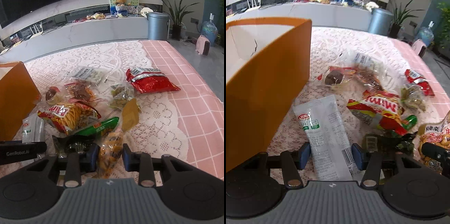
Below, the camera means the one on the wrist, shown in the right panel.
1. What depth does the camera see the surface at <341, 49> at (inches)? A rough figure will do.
about 12 inches
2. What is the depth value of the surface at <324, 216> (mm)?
about 39 millimeters
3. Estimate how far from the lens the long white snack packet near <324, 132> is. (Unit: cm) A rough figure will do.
about 15 centimeters
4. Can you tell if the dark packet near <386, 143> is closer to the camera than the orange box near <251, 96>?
nope
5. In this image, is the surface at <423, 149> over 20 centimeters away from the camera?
nope
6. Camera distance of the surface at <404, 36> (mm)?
about 1622 millimeters
